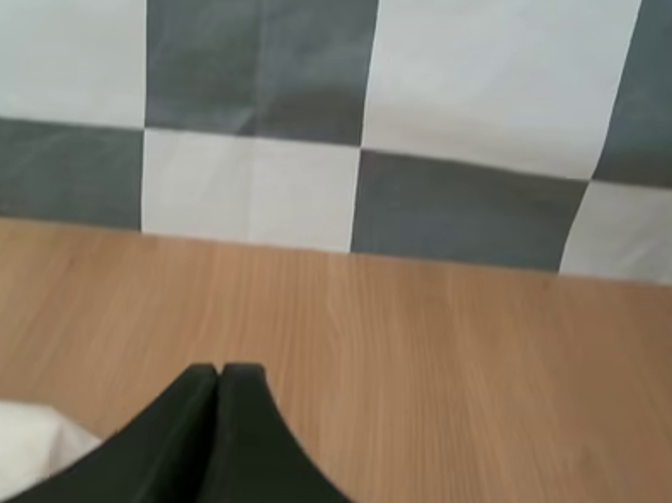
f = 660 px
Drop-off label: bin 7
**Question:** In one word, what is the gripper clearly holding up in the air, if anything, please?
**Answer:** Nothing

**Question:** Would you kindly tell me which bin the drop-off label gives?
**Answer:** Bin 7

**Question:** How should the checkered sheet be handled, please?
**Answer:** Gently, without creasing or tearing it

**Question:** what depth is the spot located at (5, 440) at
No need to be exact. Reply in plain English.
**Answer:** 25 centimeters.

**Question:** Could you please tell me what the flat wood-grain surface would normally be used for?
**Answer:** Setting things on

